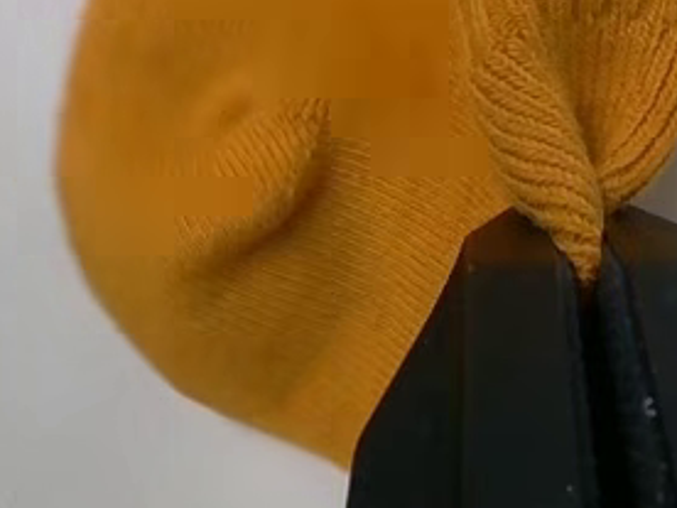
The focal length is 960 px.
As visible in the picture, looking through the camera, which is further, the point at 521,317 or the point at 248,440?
the point at 248,440

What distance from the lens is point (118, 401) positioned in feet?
0.404

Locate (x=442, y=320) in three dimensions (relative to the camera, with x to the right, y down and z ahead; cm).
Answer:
(0.8, 0.5, 7.4)

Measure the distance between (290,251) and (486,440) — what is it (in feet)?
0.178

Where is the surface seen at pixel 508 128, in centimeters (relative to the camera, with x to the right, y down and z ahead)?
(1.6, -1.1, 8.8)

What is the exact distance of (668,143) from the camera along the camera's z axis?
0.092 meters

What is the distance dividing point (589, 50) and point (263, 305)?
0.155ft

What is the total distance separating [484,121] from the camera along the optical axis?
9.1cm

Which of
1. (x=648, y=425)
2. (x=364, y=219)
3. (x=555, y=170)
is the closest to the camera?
(x=648, y=425)

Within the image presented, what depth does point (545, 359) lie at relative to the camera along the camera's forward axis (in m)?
0.066

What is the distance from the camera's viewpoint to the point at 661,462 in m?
0.061

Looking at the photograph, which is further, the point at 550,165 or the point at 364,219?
the point at 364,219

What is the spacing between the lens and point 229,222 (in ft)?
0.367

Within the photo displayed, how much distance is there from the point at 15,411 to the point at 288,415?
3.5cm

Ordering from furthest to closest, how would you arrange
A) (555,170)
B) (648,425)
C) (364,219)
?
(364,219), (555,170), (648,425)

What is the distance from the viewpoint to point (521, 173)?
85mm

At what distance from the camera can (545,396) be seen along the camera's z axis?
6.3 centimetres

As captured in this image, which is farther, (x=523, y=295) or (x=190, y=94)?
(x=190, y=94)

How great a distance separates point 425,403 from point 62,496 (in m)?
0.069

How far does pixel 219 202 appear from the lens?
0.113 metres

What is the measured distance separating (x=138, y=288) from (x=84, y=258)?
10mm

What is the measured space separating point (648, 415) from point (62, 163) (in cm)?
8.9

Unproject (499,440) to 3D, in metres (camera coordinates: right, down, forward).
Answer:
(0.010, 0.012, 0.062)
